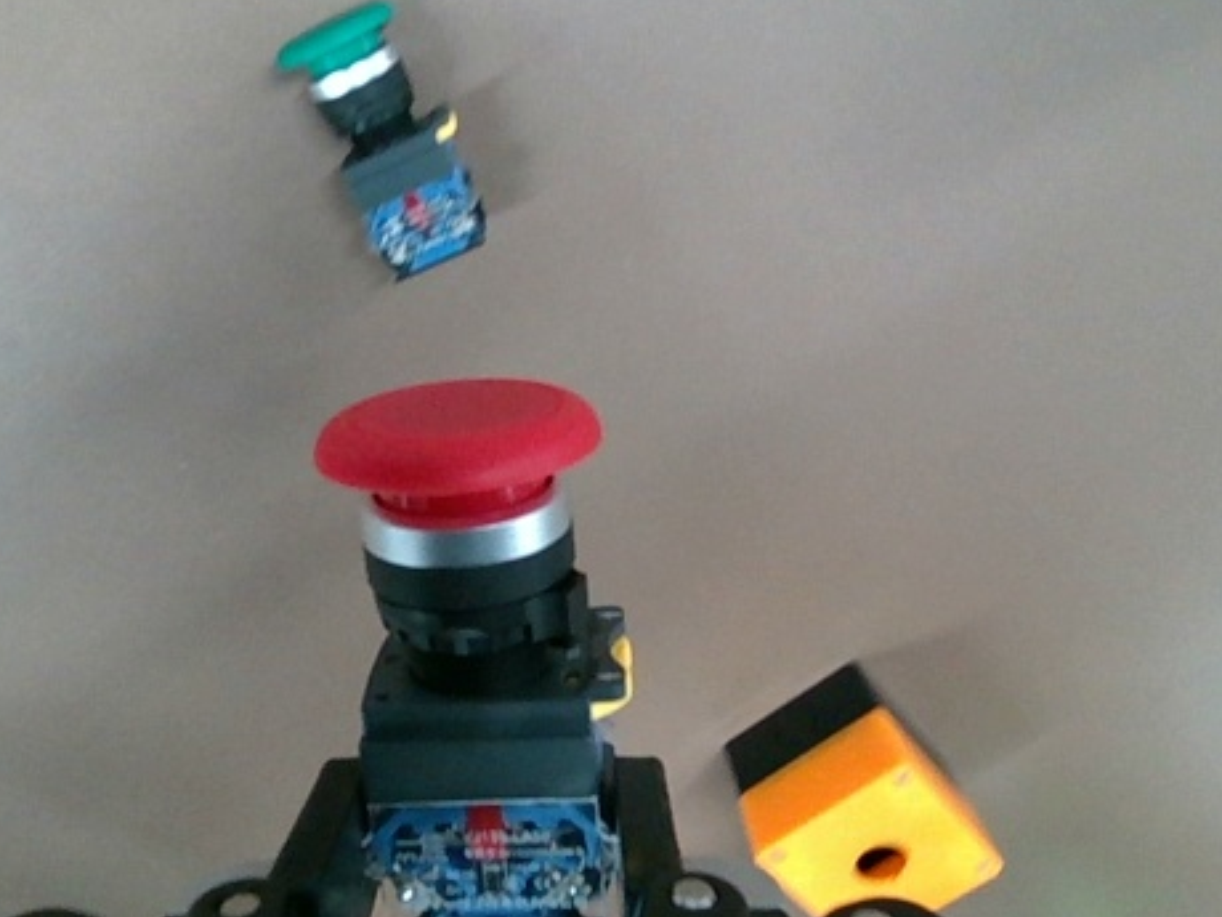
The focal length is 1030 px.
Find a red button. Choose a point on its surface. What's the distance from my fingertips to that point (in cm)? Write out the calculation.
Where the fingertips would meet: pixel (491, 812), depth ≈ 16.4 cm
Red button: pixel (450, 453), depth ≈ 13.8 cm
Ahead = object depth - fingertip depth = 13.8 - 16.4 = -2.6 cm
Right of the fingertips ≈ -0.4 cm
Down from the fingertips ≈ -5.8 cm
Straight-line distance = sqrt(ahead^2 + right^2 + down^2) = sqrt((-2.6)^2 + (-0.4)^2 + (-5.8)^2) = 6.4 cm
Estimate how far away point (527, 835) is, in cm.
14.8
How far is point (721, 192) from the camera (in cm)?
35.2
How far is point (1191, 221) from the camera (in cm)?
36.5
